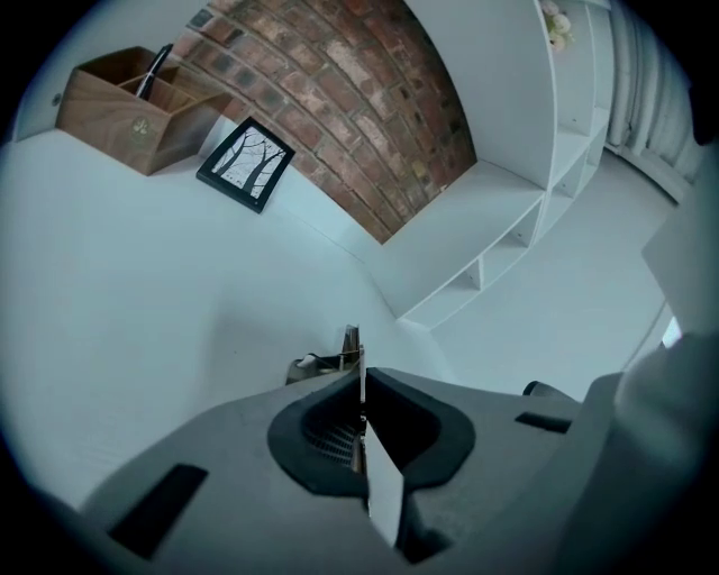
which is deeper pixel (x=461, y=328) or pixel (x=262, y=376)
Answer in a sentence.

Pixel (x=461, y=328) is farther.

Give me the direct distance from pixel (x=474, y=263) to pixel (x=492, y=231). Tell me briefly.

Around 9.7 cm, point to point.

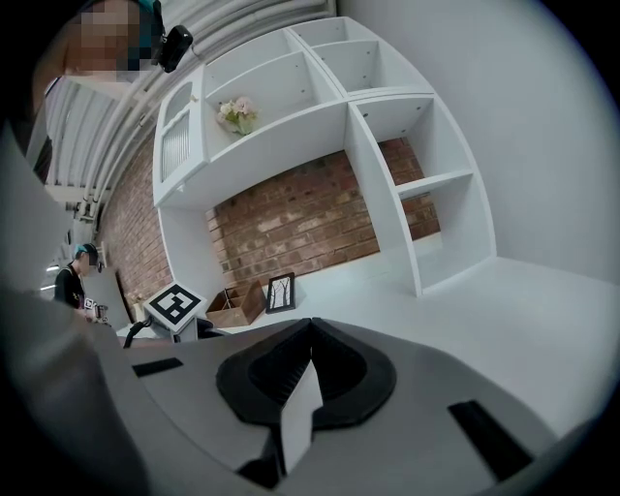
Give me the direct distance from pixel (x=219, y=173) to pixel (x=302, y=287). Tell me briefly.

Around 51.5 cm, point to point.

